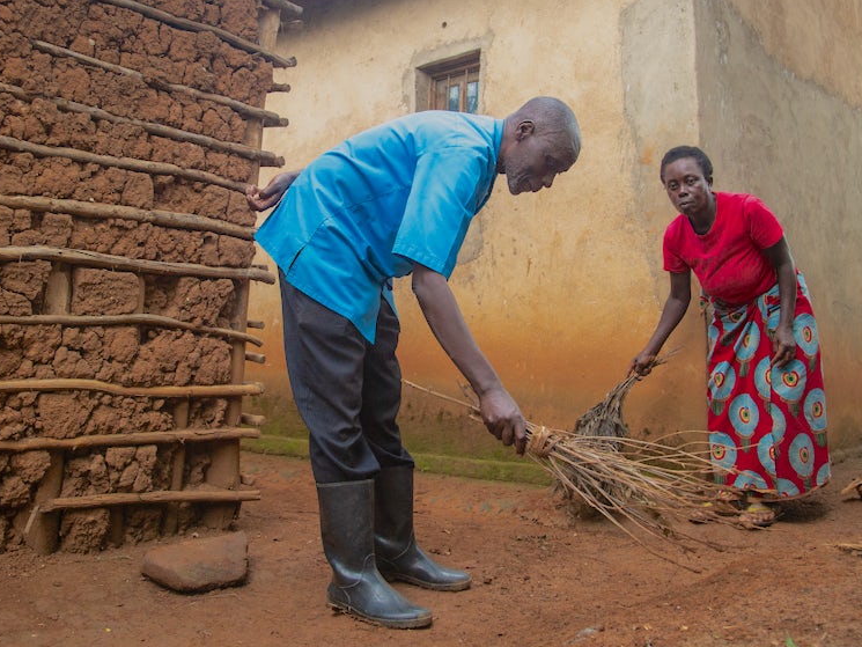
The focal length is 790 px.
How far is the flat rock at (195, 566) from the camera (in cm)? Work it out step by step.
Opposite edges: (141, 573), (249, 556)
True size ≈ 39.0 cm
Apparent size = √((249 − 141)² + (573 − 556)²) = 109 px
Depth = focal length × true size ÷ apparent size = 790 × 39.0 ÷ 109 = 282.7 cm
